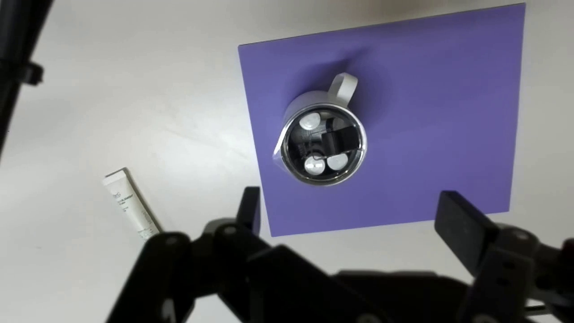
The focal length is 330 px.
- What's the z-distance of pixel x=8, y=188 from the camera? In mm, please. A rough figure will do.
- approximately 452 millimetres
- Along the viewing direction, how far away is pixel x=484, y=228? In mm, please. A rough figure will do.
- approximately 125 millimetres
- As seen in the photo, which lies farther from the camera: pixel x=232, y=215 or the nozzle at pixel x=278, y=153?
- pixel x=232, y=215
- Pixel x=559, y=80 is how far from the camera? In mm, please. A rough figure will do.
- approximately 390 millimetres
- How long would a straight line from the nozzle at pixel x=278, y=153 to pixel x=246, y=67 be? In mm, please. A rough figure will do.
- approximately 126 millimetres
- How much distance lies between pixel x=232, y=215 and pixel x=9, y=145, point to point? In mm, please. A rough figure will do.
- approximately 305 millimetres
